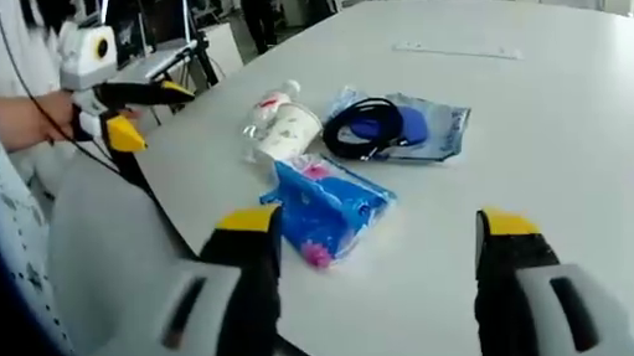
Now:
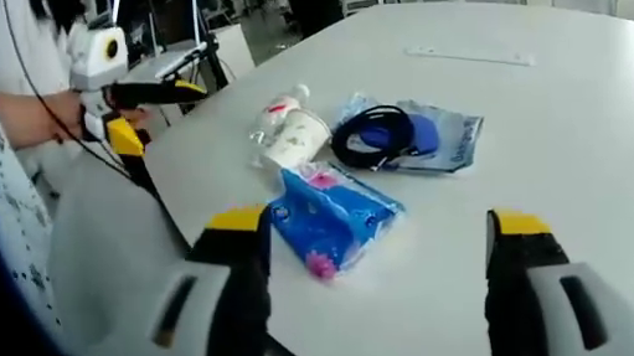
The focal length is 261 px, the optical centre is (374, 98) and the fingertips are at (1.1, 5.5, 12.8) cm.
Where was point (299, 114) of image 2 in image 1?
[290, 108]
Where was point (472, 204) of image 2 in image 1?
[460, 191]
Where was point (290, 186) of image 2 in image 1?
[284, 178]
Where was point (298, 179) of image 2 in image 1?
[291, 170]
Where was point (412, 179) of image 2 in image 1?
[402, 168]
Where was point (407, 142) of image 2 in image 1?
[397, 132]
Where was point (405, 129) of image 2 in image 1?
[394, 121]
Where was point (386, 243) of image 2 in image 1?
[378, 231]
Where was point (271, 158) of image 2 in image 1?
[264, 151]
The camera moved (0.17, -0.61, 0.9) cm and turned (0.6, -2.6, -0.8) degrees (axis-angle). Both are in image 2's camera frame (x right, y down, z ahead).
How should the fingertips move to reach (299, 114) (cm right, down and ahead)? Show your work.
Match in image 1: (290, 108)
Lens distortion: small
Without the rotation = (290, 108) rotated by (-0.6, 2.6, 0.8) degrees = (303, 110)
Shift in x = 303 - 299 = 4 px, too small to triangulate
Estimated depth ≈ 33.2 cm
Right of the camera ≈ -9.8 cm
Down from the camera ≈ 2.2 cm
From the fingertips = (right, down, depth) - fingertips = (-9.8, 2.2, 33.2) - (1.1, 5.5, 12.8) = (-10.9, -3.3, 20.4) cm
Between the fingers? no
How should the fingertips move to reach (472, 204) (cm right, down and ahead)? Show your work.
Match in image 1: (460, 191)
Lens distortion: too large to triangulate
Estimated depth ≈ 24.1 cm
Right of the camera ≈ 10.1 cm
Down from the camera ≈ 11.0 cm
From the fingertips = (right, down, depth) - fingertips = (10.1, 11.0, 24.1) - (1.1, 5.5, 12.8) = (9.0, 5.5, 11.3) cm
Between the fingers? no
